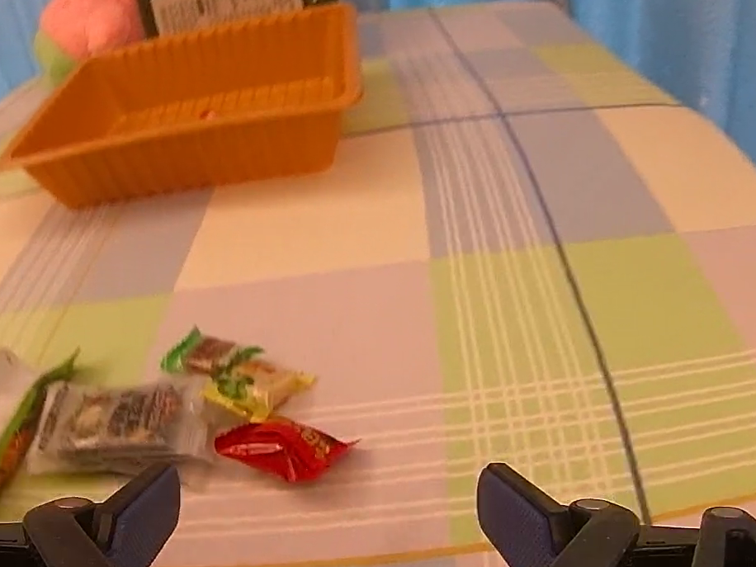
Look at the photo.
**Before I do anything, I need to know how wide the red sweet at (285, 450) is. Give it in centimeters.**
2.3 centimeters

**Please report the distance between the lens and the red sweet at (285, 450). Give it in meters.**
0.233 meters

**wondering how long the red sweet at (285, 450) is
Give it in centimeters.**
4.4 centimeters

